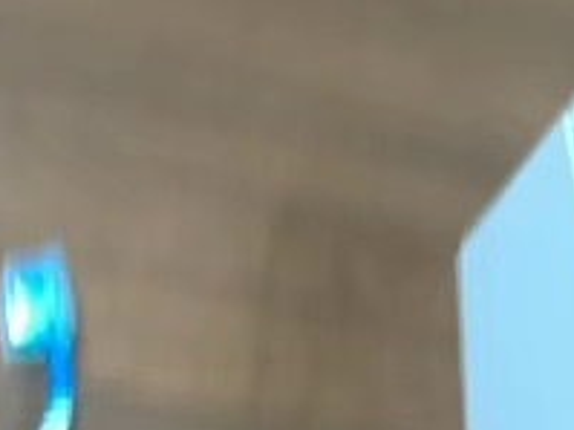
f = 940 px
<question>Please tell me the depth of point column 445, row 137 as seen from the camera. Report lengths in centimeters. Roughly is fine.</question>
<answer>50 centimeters</answer>
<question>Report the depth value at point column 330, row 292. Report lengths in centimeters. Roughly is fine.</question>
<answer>41 centimeters</answer>
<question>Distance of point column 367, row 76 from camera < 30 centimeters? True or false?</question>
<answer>false</answer>
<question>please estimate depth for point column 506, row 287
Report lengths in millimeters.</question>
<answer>387 millimeters</answer>
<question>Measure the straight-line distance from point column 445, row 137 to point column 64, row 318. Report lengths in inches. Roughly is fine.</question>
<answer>9 inches</answer>
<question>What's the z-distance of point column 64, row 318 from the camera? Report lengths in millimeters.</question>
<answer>350 millimeters</answer>
